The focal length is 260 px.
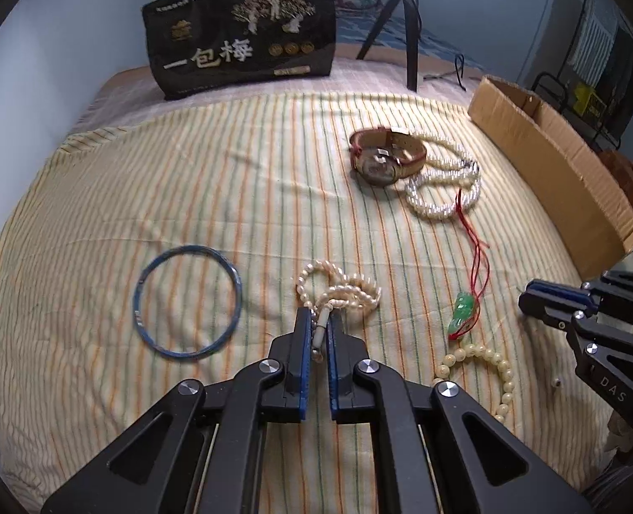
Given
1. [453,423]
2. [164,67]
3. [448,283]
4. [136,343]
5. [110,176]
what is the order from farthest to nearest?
[164,67] > [110,176] > [448,283] > [136,343] > [453,423]

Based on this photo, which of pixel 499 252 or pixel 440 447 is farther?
pixel 499 252

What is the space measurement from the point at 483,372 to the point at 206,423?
0.479 feet

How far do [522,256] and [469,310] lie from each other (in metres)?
0.08

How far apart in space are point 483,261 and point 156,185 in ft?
0.83

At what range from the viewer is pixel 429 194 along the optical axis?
0.18m

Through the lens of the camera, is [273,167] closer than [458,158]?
Yes

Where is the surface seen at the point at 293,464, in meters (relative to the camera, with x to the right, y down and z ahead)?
(-0.011, 0.102, 0.097)

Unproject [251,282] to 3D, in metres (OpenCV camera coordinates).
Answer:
(-0.037, 0.014, 0.142)

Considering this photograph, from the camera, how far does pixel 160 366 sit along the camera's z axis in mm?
114

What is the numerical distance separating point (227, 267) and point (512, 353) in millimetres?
188

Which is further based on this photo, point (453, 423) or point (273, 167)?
point (273, 167)

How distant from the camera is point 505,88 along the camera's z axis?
22.3 cm

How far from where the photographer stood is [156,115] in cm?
23.1

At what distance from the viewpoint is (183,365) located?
0.12 m

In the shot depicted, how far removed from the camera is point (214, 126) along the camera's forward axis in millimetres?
210

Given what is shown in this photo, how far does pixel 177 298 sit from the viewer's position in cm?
13.3

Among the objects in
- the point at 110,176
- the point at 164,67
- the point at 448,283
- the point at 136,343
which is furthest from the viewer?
the point at 164,67

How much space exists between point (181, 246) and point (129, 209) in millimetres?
66

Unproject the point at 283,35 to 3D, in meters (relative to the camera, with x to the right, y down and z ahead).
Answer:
(-0.040, -0.268, 0.226)

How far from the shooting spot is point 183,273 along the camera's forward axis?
0.14 meters

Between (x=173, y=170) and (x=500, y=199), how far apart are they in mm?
284

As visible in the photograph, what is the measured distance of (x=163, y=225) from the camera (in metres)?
0.16
